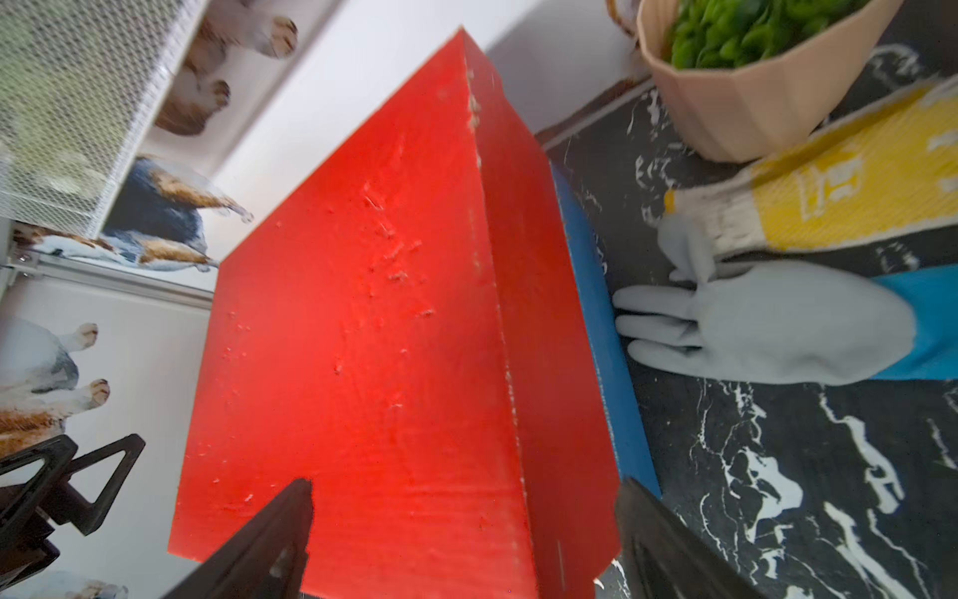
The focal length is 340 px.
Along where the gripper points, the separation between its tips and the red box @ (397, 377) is 58 mm.
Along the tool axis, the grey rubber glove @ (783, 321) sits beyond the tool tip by 140 mm.
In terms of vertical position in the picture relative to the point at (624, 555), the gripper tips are further up.
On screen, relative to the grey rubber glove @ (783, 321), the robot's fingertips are lower.
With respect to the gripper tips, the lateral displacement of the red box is 32 mm left.
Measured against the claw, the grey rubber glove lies right.
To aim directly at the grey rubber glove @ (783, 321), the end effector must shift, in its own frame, down.
